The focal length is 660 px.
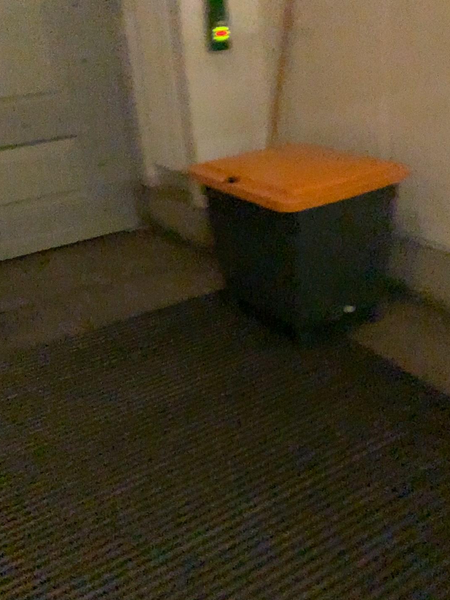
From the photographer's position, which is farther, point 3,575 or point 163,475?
point 163,475

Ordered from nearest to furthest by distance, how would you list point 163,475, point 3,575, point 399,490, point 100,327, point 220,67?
1. point 3,575
2. point 399,490
3. point 163,475
4. point 100,327
5. point 220,67

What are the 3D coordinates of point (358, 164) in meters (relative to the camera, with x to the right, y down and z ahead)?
(0.53, -0.54, 2.60)

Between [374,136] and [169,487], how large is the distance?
190 centimetres

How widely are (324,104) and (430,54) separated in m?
0.80

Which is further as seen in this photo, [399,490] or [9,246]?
[9,246]

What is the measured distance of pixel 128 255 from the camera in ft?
12.8

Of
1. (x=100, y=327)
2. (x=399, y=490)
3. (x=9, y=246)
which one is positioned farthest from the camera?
(x=9, y=246)

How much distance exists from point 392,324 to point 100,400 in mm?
1255

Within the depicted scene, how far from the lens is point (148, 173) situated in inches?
166

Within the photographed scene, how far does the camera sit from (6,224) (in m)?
3.92

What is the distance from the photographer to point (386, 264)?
2.79 m

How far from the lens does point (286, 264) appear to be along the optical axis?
262cm

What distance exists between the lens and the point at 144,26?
385 centimetres

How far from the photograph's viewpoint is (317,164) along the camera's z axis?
2655 mm

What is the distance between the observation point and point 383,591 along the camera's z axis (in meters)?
1.63

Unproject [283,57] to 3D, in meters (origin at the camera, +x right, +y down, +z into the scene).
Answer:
(0.32, -1.33, 3.57)

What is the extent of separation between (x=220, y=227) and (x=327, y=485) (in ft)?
4.91

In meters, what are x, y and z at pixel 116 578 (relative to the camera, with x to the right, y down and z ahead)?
(-0.28, 0.72, 1.75)

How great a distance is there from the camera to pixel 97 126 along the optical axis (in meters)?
4.00

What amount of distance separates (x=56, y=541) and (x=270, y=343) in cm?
122

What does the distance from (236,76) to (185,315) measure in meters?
1.35

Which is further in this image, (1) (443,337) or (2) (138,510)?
(1) (443,337)
